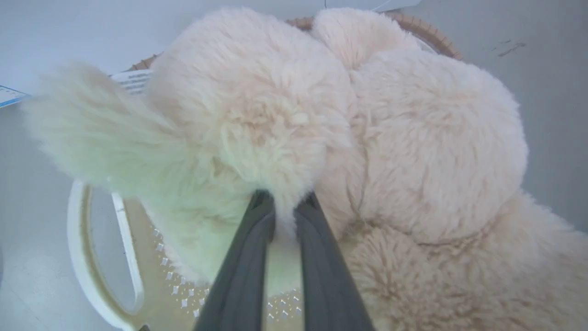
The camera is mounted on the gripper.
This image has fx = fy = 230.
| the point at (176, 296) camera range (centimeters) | 18.3 |
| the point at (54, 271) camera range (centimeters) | 27.5 |
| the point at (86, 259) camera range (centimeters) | 12.8 |
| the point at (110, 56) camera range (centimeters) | 22.4 |
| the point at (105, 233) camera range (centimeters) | 28.7 |
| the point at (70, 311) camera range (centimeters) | 27.2 |
